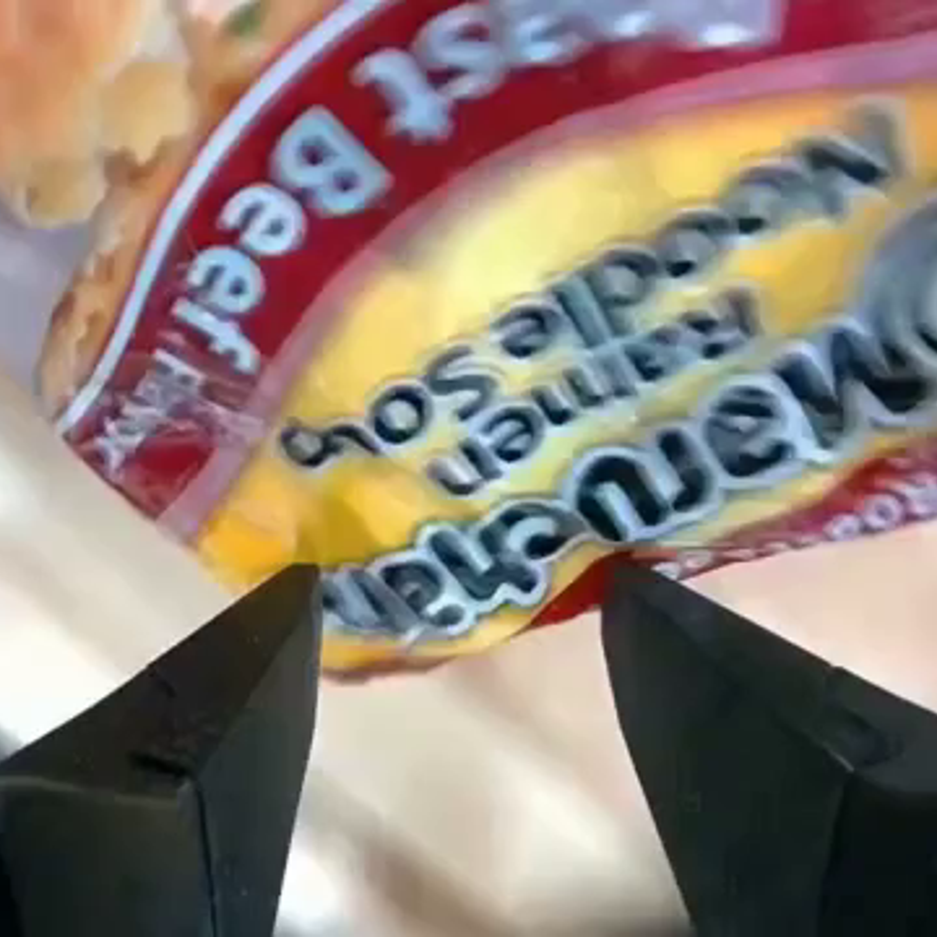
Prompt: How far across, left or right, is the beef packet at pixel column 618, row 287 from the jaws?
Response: 0.9 cm to the right

